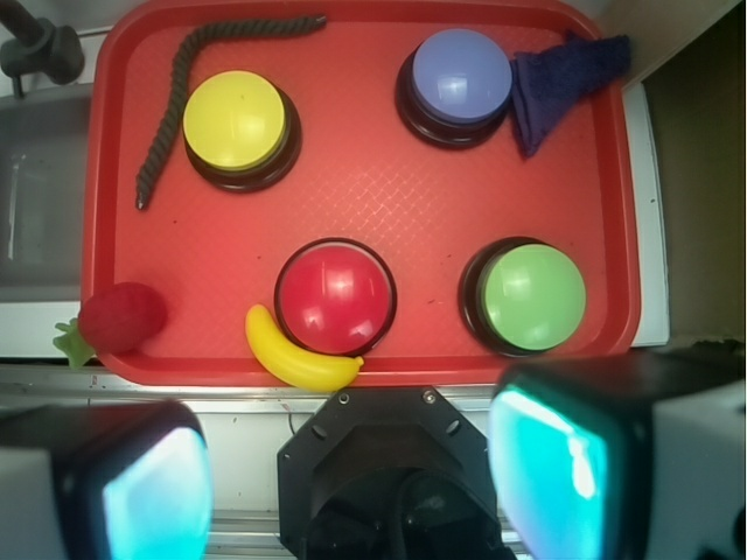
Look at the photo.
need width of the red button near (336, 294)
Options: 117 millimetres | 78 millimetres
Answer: 78 millimetres
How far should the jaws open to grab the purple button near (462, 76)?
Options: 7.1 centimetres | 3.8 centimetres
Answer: 7.1 centimetres
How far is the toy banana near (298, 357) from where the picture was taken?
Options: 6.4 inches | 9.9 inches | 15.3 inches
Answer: 9.9 inches
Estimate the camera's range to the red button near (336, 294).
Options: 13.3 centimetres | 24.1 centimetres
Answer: 24.1 centimetres
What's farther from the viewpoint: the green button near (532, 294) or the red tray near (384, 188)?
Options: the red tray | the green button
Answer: the red tray
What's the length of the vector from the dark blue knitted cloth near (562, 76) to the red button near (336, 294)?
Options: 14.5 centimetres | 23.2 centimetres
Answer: 23.2 centimetres
